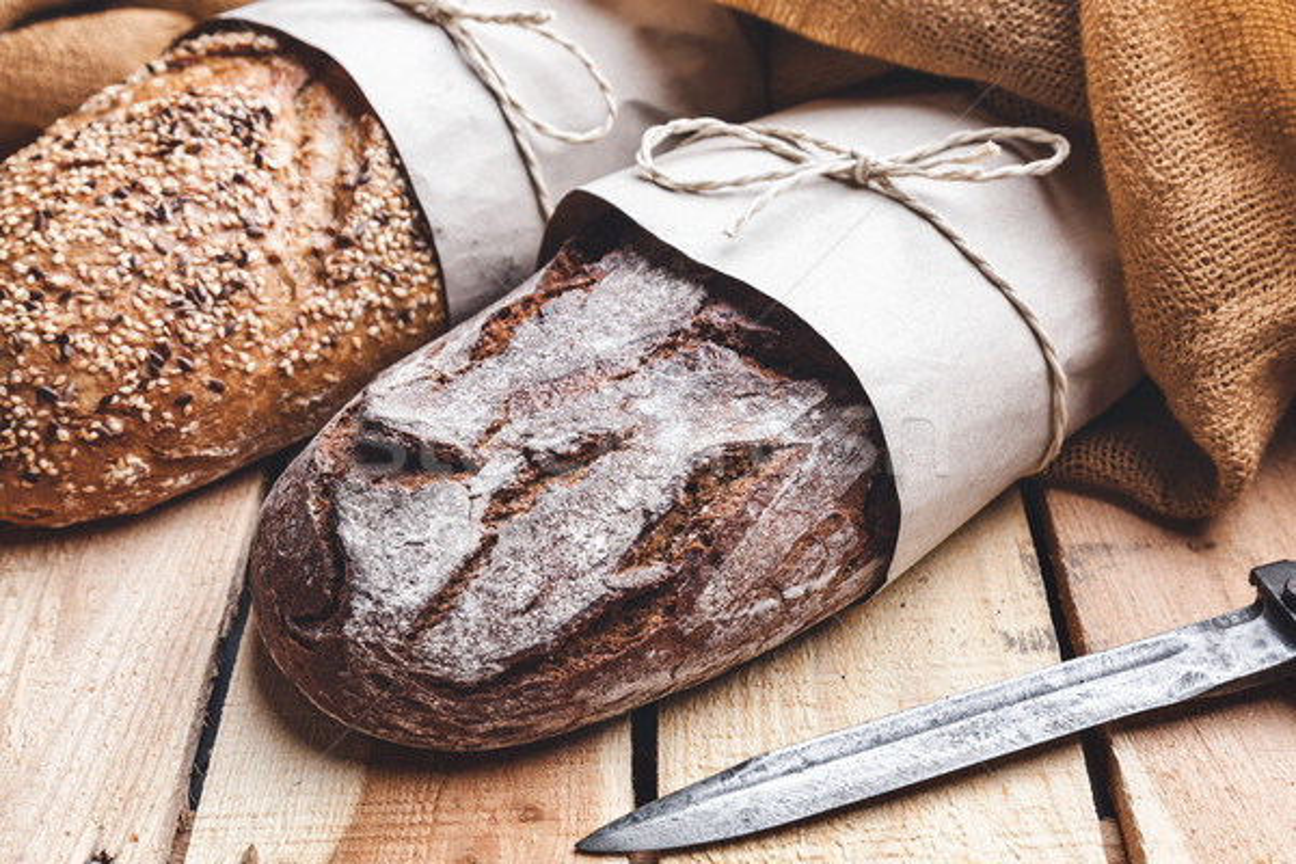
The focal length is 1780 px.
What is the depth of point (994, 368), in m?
0.490
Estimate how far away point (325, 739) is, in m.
0.473
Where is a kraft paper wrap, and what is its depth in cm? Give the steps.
Pixel: (916, 292)
Edges: (670, 154), (1107, 405)
Span in pixels = √((1107 − 670)² + (405 − 154)²) = 504 px
Physical span ≈ 14.0 cm
Depth = focal length × physical span / span in pixels = 1780 × 14.0 / 504 = 49.4 cm
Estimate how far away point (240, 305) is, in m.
0.518
